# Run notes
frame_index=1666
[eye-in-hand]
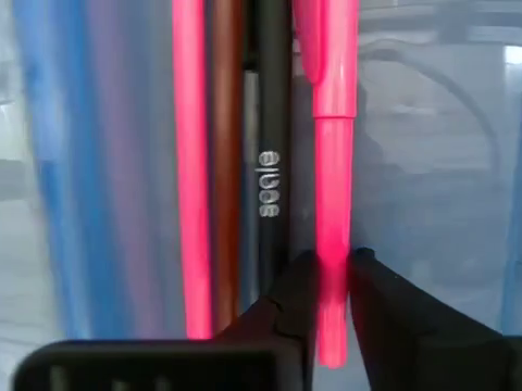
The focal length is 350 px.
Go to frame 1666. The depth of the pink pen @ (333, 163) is 9.3 centimeters.
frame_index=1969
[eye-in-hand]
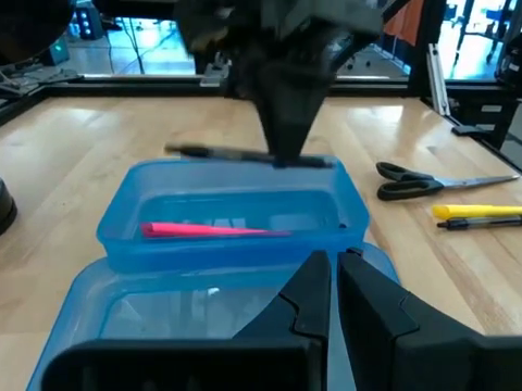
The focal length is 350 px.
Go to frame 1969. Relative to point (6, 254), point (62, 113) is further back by 33.6 centimeters.
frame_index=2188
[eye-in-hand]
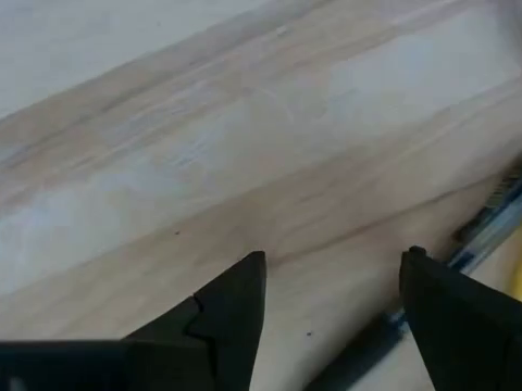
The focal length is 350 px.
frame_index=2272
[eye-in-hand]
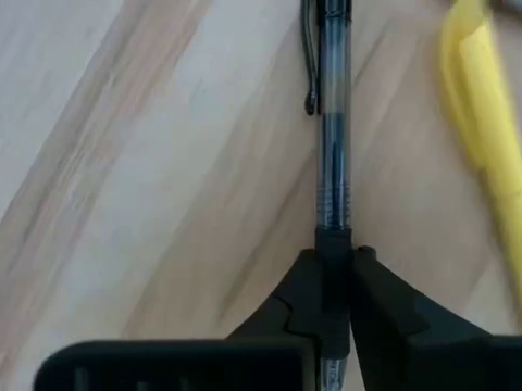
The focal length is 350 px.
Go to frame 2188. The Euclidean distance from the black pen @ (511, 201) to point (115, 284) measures 13.7 centimeters.
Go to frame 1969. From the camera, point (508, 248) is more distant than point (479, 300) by 4.9 centimeters.
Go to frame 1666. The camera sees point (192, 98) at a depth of 9.6 centimeters.
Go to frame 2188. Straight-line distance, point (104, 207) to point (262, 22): 7.6 centimeters.
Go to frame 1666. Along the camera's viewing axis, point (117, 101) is 10.9 centimeters out.
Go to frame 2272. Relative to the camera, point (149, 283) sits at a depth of 11.3 centimeters.
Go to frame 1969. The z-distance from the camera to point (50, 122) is 63.2 centimeters.
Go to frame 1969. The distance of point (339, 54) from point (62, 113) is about 60.5 centimeters.
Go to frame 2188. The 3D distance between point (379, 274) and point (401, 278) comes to 2.2 centimeters.
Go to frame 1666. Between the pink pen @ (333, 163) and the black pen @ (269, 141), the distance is 1.8 centimeters.
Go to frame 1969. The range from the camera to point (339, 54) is 22.9 centimeters.
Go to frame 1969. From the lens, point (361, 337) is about 7.7 centimeters away.
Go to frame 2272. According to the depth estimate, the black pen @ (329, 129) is 10.6 centimeters from the camera.
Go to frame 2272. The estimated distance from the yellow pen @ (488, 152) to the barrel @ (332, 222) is 5.6 centimeters.
